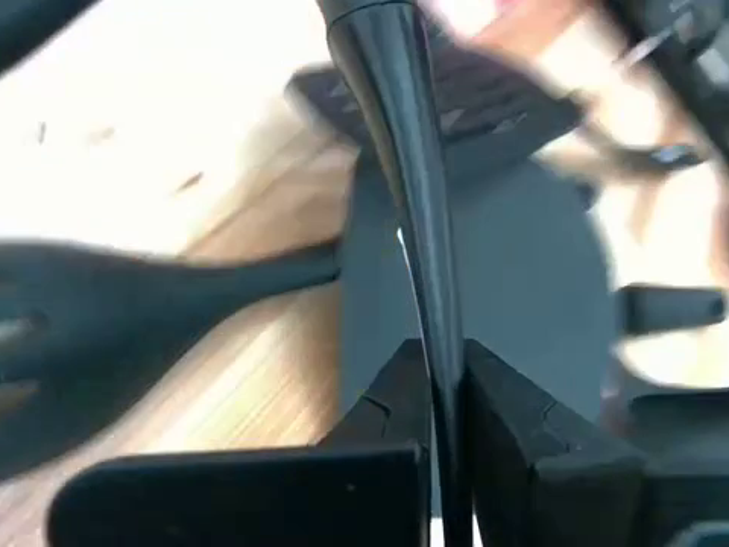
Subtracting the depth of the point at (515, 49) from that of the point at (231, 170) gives -13.0 centimeters.
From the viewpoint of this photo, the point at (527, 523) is 5.9 centimeters away.
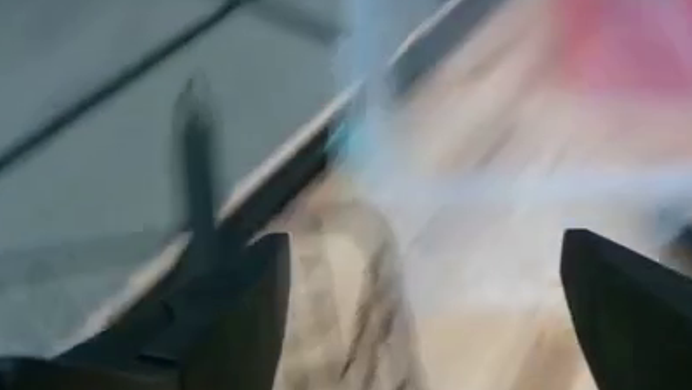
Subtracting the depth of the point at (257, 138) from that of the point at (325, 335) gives -135.8 centimeters.
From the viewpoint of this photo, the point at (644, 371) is 8.0 centimeters away.
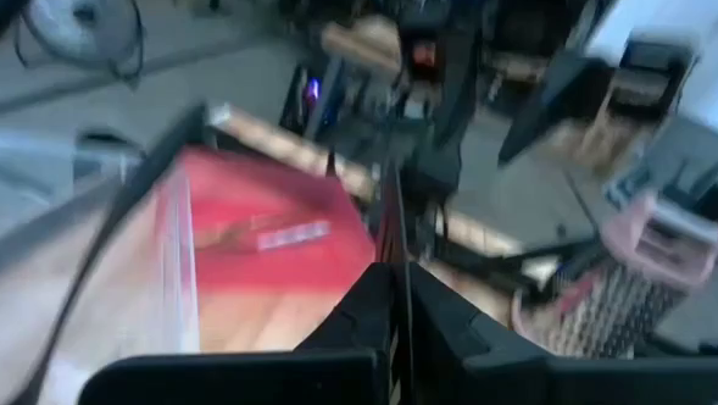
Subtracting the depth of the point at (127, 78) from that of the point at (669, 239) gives -202.0 centimeters.
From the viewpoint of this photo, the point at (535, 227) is 298.9 centimeters away.
